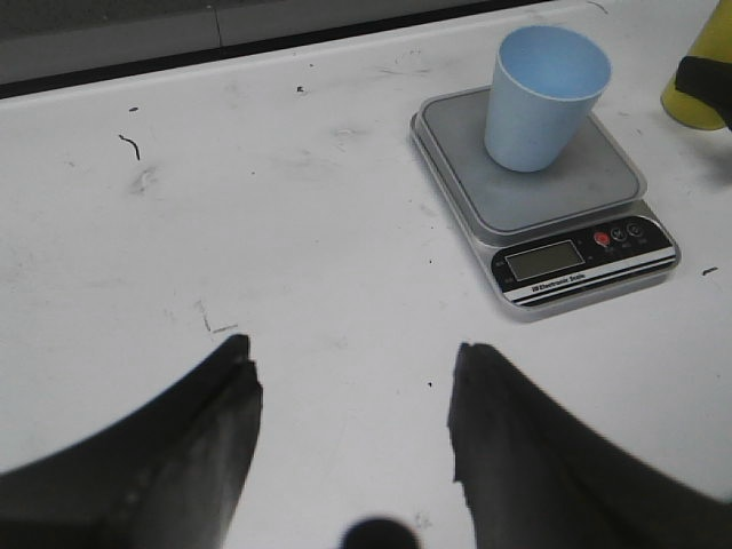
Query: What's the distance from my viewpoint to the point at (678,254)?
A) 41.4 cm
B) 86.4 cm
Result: A
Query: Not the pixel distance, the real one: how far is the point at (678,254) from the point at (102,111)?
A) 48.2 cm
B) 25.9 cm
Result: A
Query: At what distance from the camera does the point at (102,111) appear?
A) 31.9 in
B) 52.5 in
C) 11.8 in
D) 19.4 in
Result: D
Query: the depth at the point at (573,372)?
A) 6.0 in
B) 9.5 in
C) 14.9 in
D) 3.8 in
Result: C
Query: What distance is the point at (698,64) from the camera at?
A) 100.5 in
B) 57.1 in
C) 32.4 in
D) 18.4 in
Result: D
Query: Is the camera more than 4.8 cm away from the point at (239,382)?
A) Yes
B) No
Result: A
